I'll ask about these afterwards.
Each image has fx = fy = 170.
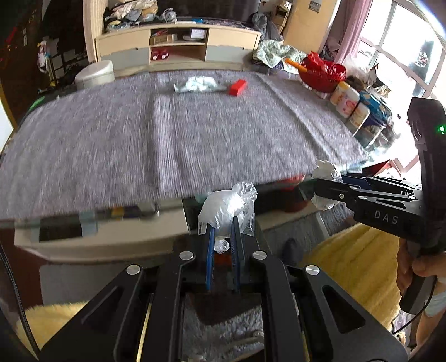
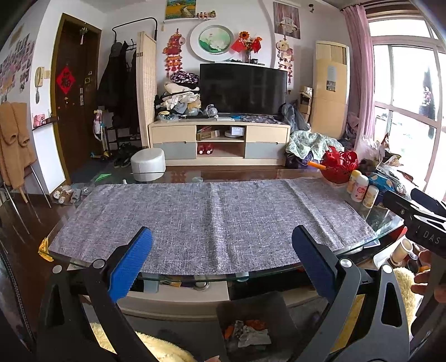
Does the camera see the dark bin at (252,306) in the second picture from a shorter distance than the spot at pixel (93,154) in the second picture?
yes
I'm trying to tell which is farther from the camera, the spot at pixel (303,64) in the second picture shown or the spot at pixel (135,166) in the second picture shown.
the spot at pixel (303,64) in the second picture shown
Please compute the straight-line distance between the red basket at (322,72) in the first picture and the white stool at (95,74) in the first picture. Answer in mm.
Roughly 1290 millimetres.
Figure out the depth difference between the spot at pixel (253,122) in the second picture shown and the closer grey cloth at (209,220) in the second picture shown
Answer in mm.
I'd say 1198 millimetres.
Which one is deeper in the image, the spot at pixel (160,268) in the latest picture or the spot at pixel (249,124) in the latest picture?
My answer is the spot at pixel (249,124) in the latest picture.
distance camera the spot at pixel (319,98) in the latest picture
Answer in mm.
Its depth is about 1705 millimetres.
